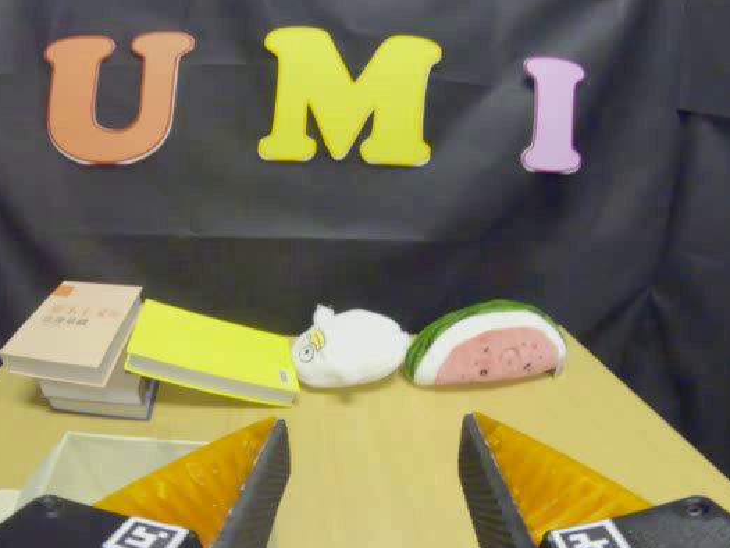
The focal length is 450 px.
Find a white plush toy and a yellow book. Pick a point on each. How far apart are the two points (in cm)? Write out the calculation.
White plush toy: at (352, 345), depth ≈ 66.0 cm
Yellow book: at (212, 351), depth ≈ 60.5 cm
Offset in the image plane ≈ 20.4 cm
Depth offset = 66.0 - 60.5 = 5.5 cm
Distance = √(offset in the image plane² + depth offset²) = √(20.4² + 5.5²) = 21.1 cm
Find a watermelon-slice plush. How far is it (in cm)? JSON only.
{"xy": [488, 345], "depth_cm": 67.7}
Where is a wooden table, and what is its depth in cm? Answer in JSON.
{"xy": [369, 537], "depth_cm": 38.2}
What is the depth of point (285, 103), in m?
0.77
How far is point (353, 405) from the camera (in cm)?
65.0
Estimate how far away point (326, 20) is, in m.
0.73
